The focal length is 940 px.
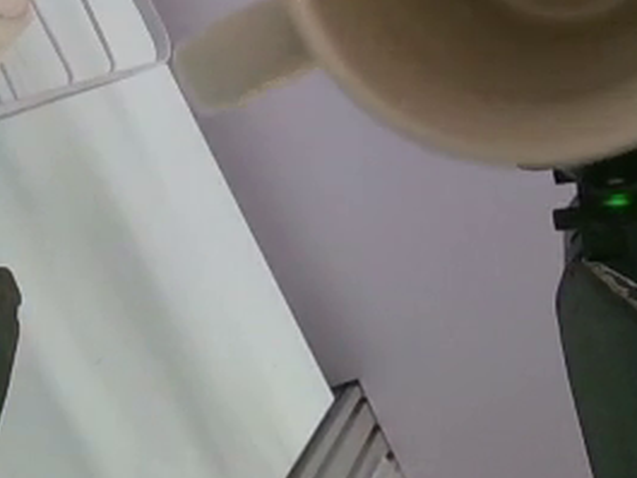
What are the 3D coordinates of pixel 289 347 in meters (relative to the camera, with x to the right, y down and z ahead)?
(-0.025, 0.091, 0.808)

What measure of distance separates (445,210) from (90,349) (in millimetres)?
369

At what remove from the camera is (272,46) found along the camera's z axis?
193mm

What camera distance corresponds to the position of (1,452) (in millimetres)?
481

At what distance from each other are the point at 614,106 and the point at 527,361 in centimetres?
70.1

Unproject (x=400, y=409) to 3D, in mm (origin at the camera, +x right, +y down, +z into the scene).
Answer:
(76, 158, 895)

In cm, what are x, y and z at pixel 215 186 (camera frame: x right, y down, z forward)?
(-8.7, -4.5, 78.9)

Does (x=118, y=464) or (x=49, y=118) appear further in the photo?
(x=49, y=118)

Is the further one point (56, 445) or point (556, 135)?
point (56, 445)

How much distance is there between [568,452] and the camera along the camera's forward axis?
0.862 metres

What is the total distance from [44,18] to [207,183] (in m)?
0.205

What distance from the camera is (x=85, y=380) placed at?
1.833 ft

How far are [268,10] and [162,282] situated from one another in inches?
19.37

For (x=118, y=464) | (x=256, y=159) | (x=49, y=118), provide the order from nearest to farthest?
(x=118, y=464) < (x=49, y=118) < (x=256, y=159)

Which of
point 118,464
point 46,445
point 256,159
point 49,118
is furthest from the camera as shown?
point 256,159

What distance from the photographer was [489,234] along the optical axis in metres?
0.823

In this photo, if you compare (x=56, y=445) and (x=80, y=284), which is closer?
(x=56, y=445)

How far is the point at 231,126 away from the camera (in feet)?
2.814

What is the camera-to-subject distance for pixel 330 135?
83.6 cm

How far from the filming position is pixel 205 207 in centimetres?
76.3

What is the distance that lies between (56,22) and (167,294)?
21.1cm

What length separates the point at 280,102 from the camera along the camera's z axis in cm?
83.9

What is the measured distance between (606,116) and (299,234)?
70.4 cm
